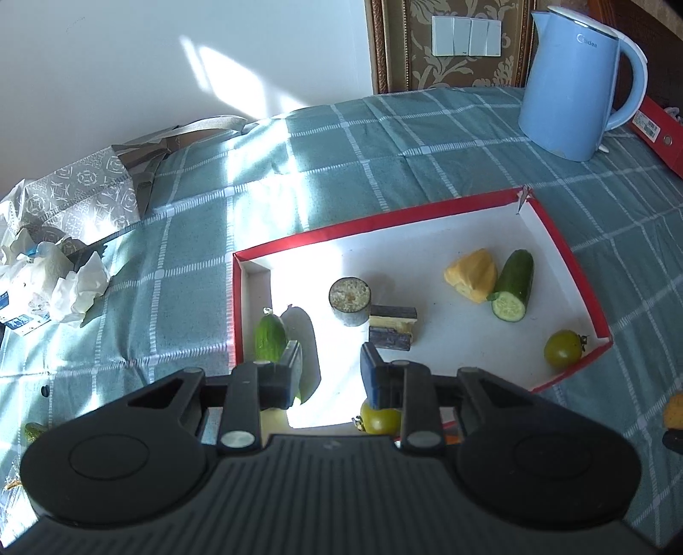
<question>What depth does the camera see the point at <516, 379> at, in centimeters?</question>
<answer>22.2</answer>
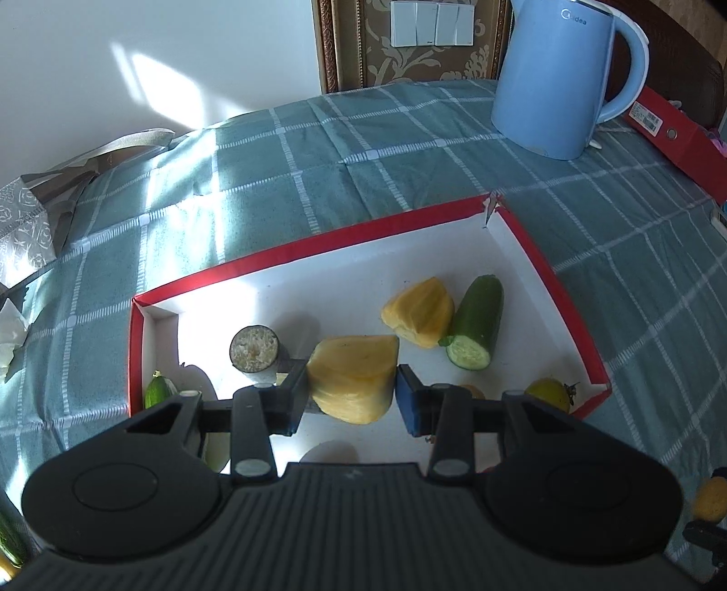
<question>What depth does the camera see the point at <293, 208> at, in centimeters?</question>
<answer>32.2</answer>
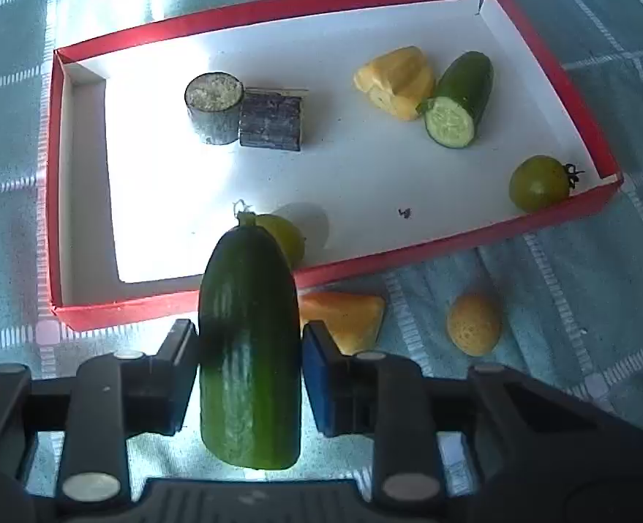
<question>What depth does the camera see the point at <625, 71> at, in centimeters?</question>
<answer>36.8</answer>
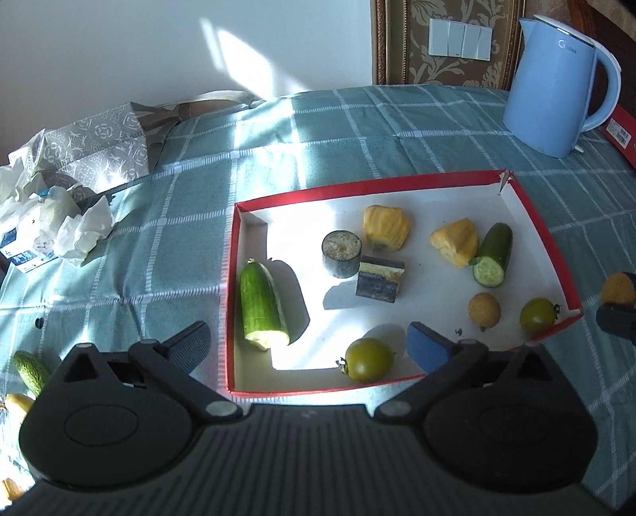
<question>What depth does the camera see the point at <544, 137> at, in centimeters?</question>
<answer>34.7</answer>
